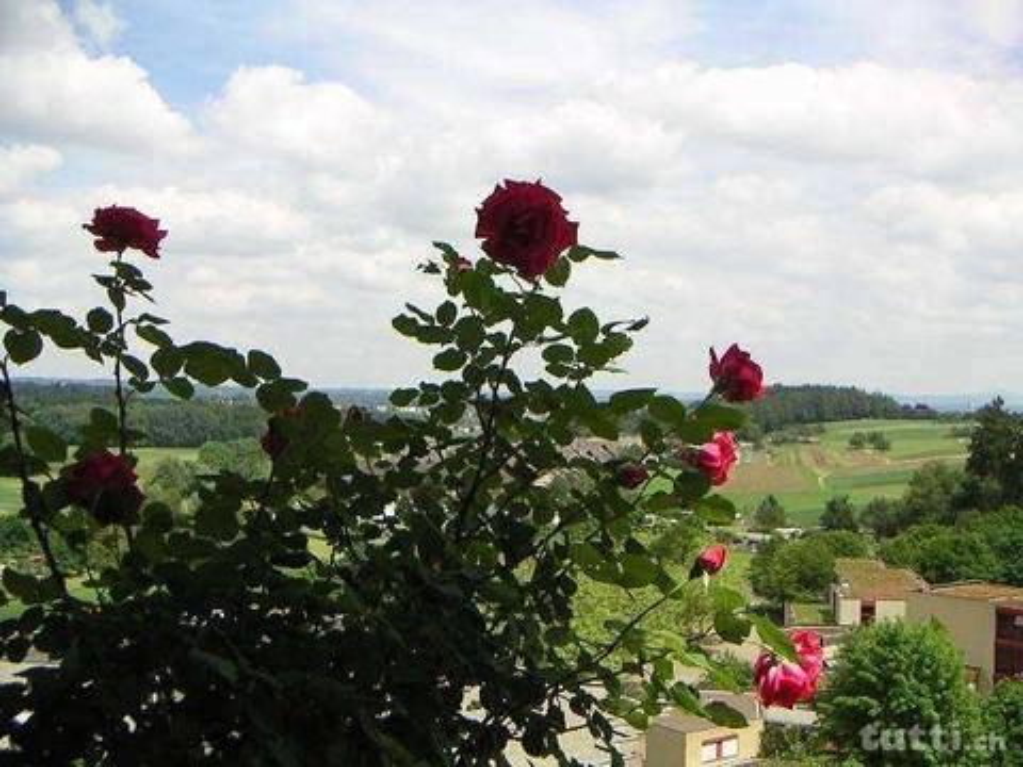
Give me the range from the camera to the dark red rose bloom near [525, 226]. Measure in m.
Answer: 1.68 m
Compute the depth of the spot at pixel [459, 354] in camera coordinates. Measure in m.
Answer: 1.68 m
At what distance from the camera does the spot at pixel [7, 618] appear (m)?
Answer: 1.67 m
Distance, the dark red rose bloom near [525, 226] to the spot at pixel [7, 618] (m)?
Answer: 0.63 m
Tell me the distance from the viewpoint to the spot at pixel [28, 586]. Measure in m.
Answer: 1.67 m
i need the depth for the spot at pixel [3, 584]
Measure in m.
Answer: 1.67 m
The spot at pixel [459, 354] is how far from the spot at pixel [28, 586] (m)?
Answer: 0.47 m
